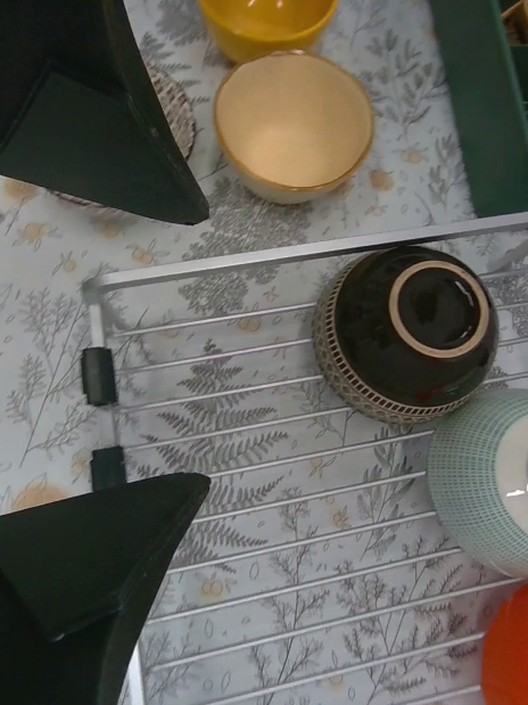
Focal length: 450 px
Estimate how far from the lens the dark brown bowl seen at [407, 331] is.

approximately 22.8 centimetres

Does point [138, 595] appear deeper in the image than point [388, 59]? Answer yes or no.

no

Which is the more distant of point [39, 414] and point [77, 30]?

point [39, 414]

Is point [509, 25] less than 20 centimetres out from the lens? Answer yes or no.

no

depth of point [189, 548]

approximately 29.4 centimetres

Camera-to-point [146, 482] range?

approximately 13.9 centimetres

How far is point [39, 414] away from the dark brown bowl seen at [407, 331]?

approximately 24.8 centimetres

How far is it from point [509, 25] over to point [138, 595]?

approximately 45.7 centimetres

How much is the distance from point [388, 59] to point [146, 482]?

approximately 42.6 centimetres

